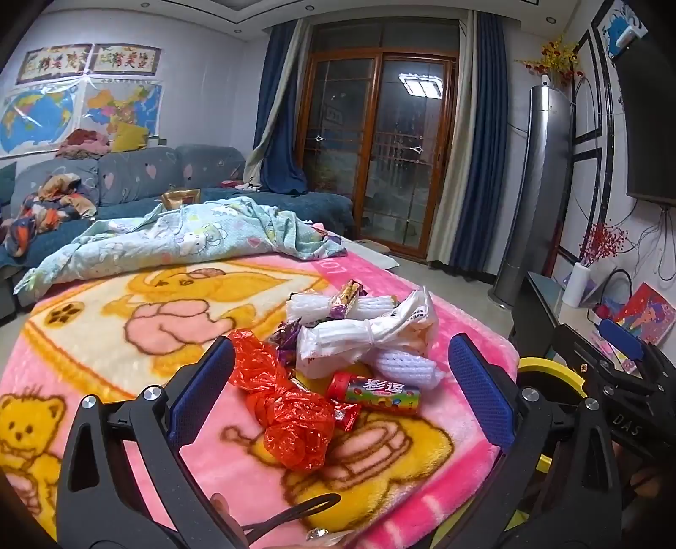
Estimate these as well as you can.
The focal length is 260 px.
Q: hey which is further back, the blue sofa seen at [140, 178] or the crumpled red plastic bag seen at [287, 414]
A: The blue sofa.
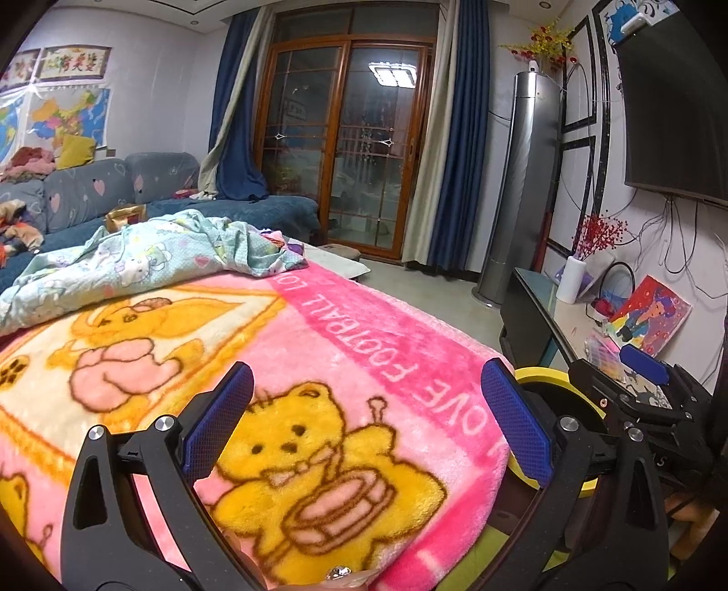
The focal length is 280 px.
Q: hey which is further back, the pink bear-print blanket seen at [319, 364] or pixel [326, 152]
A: Pixel [326, 152].
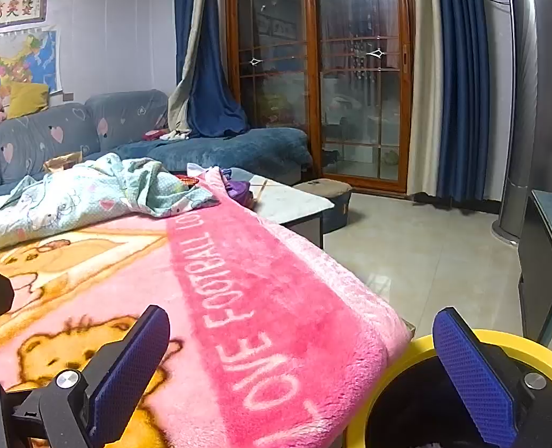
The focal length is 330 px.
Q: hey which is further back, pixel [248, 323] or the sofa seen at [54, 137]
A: The sofa seen at [54, 137].
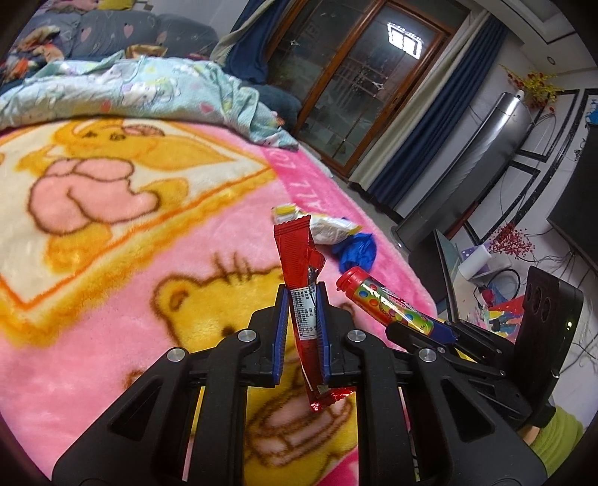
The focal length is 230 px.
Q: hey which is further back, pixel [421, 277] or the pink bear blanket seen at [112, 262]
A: Pixel [421, 277].
